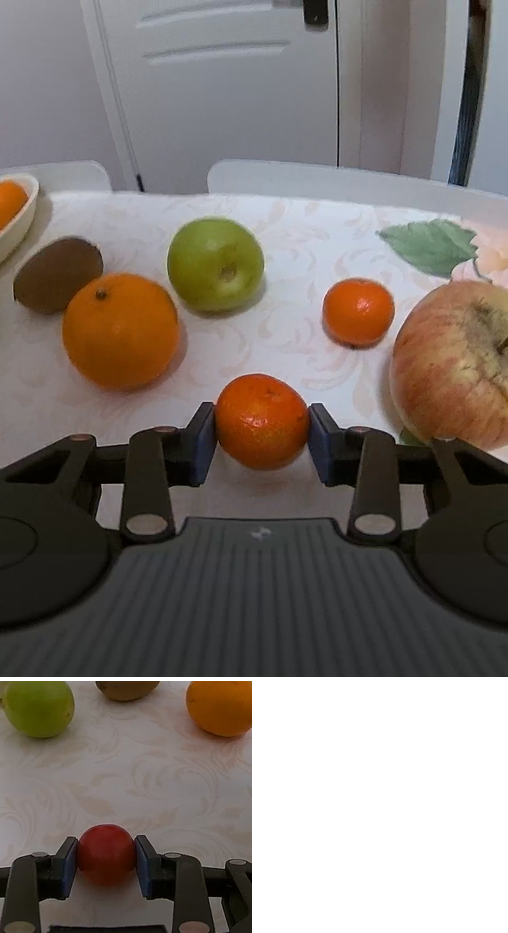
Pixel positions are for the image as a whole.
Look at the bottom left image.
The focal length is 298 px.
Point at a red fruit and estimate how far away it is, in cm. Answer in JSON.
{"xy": [106, 853], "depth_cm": 13.5}
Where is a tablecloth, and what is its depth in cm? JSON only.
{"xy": [72, 772], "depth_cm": 20.7}
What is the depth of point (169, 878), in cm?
9.9
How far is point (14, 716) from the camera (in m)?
0.21
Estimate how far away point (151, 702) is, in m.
0.26
